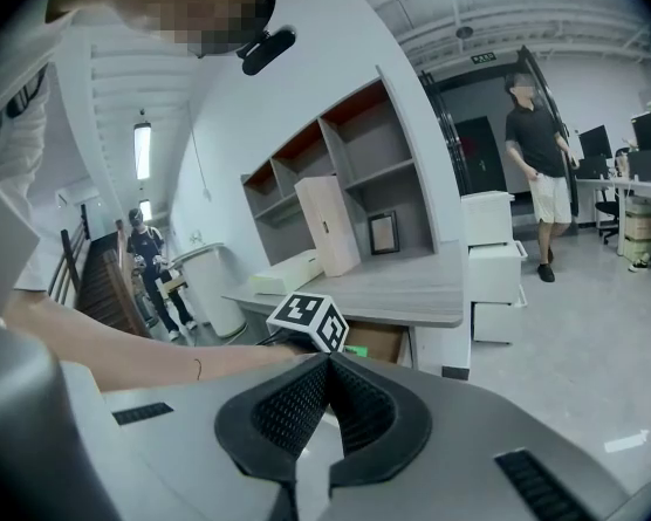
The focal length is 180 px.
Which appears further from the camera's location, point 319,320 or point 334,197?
point 334,197

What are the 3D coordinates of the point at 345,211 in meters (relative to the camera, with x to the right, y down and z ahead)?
(0.071, -0.174, 0.607)

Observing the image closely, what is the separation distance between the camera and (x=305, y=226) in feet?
3.049

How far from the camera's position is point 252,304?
1.990 ft

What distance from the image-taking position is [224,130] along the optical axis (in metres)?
1.073

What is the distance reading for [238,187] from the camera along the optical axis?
3.874 ft

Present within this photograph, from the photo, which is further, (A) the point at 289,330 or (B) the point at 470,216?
(B) the point at 470,216

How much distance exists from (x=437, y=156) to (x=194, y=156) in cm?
221.1

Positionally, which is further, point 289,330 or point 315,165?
point 315,165

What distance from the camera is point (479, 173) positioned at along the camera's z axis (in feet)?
7.017

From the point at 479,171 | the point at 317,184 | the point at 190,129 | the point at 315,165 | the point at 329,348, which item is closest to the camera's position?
the point at 329,348

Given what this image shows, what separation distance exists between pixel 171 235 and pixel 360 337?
5006mm

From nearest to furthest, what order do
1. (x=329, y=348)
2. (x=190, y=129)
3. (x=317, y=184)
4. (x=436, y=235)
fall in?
(x=329, y=348), (x=436, y=235), (x=317, y=184), (x=190, y=129)

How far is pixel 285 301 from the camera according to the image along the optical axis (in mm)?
239

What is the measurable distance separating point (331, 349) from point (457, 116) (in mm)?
3689

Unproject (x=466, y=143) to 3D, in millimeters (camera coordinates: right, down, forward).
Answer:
(2263, -1927, 2076)

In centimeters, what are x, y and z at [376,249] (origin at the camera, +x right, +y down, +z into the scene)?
(20.0, -4.2, 67.4)

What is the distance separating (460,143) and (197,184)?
12.389 feet

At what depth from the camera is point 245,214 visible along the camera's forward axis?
123.6 cm

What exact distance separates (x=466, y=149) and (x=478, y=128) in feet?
1.371

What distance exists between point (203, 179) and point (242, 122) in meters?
0.943

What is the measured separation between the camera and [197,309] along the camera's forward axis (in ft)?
5.463

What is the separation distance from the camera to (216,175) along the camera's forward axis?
1.337 m
